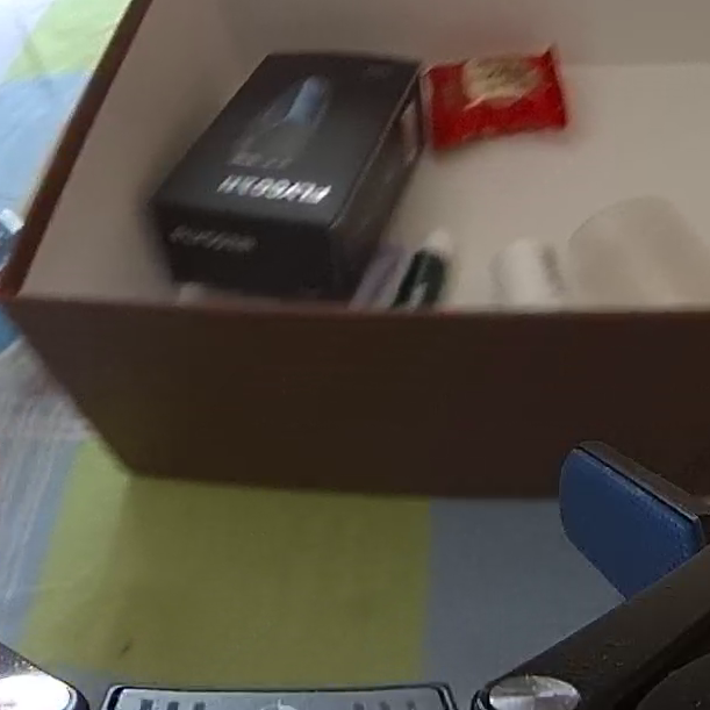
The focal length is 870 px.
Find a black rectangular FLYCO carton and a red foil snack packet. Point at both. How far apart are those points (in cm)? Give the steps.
Black rectangular FLYCO carton: pixel (282, 198), depth ≈ 33.4 cm
Red foil snack packet: pixel (509, 93), depth ≈ 40.0 cm
Offset across the image ≈ 12.1 cm
Depth offset = 40.0 − 33.4 = 6.6 cm
Total distance = √(offset across the image² + depth offset²) = √(12.1² + 6.6²) = 13.8 cm
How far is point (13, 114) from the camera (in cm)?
52.6
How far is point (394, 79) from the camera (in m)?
0.392
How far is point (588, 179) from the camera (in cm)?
38.8
